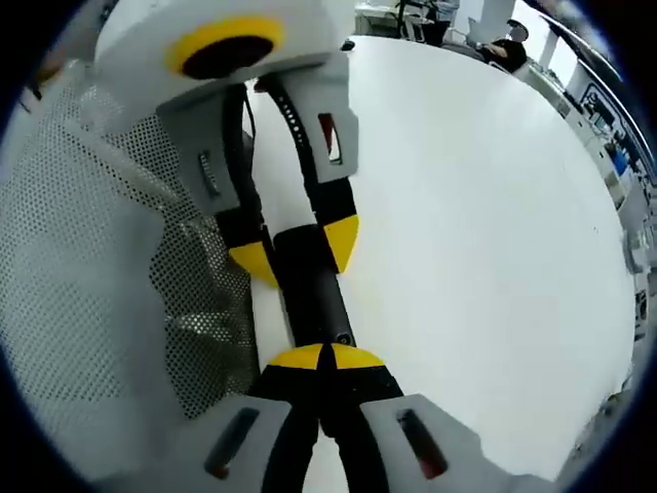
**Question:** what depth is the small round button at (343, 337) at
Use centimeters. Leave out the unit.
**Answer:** 13.4

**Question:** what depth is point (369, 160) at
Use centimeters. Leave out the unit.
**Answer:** 19.7

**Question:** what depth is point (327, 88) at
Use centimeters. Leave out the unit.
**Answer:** 7.7

